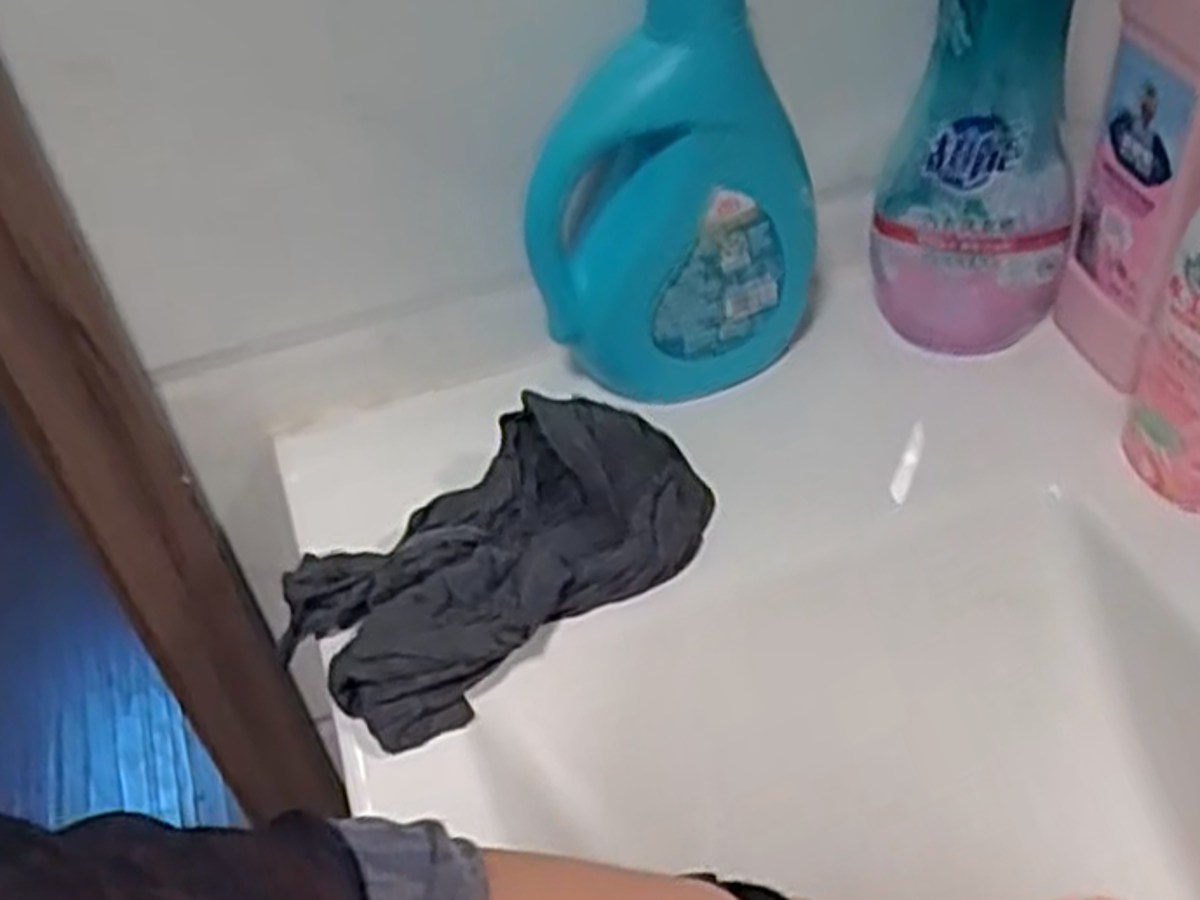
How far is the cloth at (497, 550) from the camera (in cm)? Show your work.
Edges: (329, 692), (672, 438)
True span ≈ 19.9 cm
Span in the image = sqrt((672 - 329)^2 + (692 - 438)^2) = 427 px
Focal length ≈ 1240 px
Distance from the camera = focal length * true span / span in the image = 1240 * 19.9 / 427 = 57.8 cm
